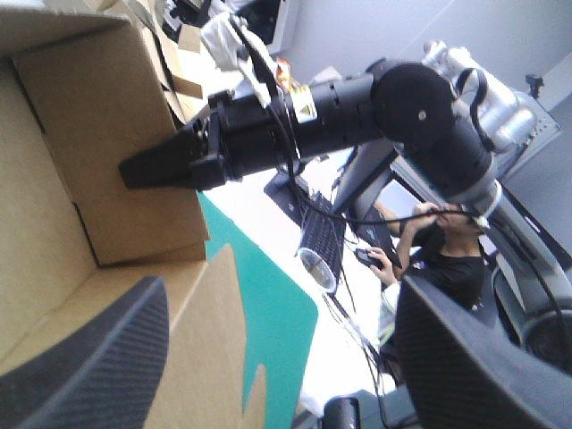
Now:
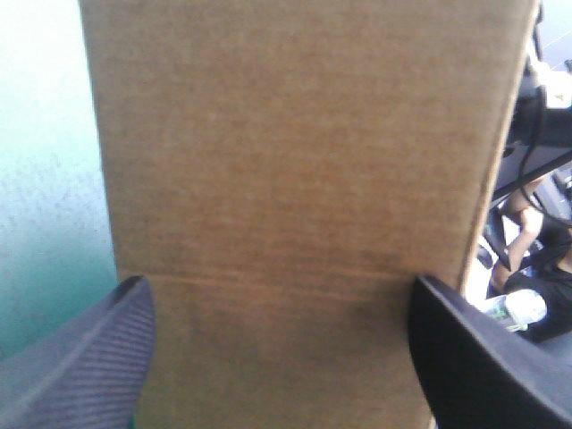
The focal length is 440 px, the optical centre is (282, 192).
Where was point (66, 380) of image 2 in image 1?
on the gripper
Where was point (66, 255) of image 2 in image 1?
out of view
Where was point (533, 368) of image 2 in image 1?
on the gripper
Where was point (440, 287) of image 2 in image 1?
on the gripper
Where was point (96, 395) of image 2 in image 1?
on the gripper
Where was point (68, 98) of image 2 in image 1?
out of view
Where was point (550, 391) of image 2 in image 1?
on the gripper
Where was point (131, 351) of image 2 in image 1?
on the gripper
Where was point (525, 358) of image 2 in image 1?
on the gripper
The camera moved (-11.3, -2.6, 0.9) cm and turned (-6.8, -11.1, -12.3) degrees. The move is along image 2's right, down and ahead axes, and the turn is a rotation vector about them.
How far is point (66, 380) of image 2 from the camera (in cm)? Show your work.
Same point in image 1: it moves with the camera, so can't triangulate
Estimated depth ≈ 7.3 cm
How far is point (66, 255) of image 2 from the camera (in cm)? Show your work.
Same point in image 1: out of view, so can't triangulate
Estimated depth ≈ 37.3 cm
